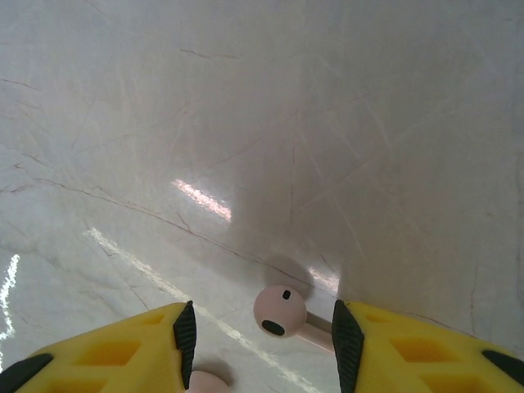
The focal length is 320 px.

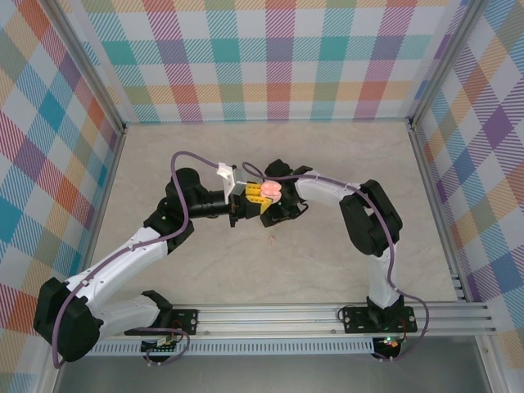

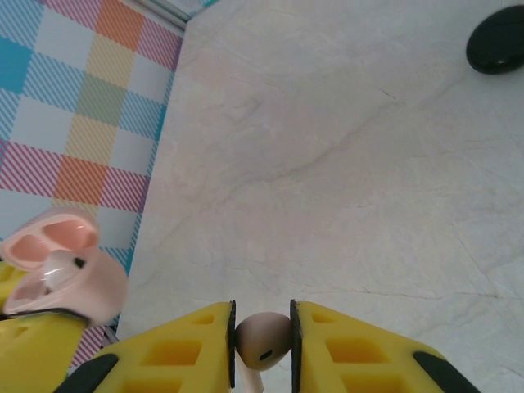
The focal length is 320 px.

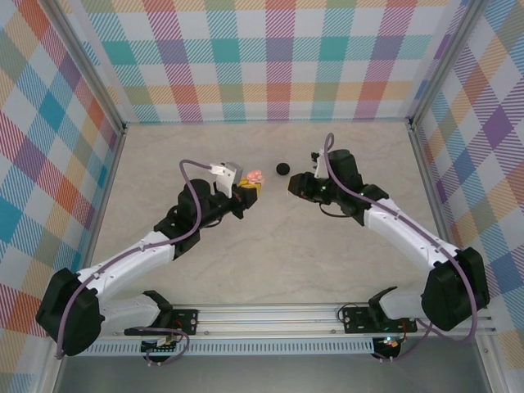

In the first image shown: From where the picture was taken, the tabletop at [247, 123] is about 88 mm away.
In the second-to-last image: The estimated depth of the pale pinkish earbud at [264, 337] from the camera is 86 mm.
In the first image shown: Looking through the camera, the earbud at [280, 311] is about 94 mm away.
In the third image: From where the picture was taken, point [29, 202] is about 606 mm away.
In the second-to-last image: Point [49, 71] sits 611 mm from the camera.
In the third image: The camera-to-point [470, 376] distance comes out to 225 mm.
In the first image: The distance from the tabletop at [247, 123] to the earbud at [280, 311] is 55 mm.
